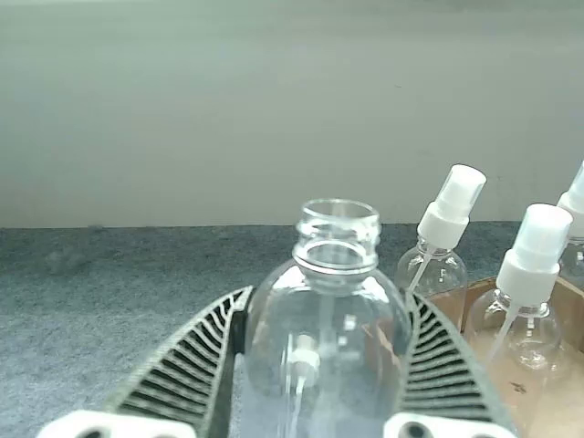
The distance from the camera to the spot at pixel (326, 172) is 46.9 centimetres.
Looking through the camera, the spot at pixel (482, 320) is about 20.5 centimetres away.
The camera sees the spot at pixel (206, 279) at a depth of 40.0 centimetres.
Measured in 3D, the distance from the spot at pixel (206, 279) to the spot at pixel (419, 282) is 22.7 centimetres.
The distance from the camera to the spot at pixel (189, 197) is 49.0 centimetres.
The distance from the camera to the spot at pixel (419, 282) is 24.2 centimetres.
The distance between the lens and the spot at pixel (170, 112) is 44.6 centimetres.
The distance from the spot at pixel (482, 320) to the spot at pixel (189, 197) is 37.1 centimetres.
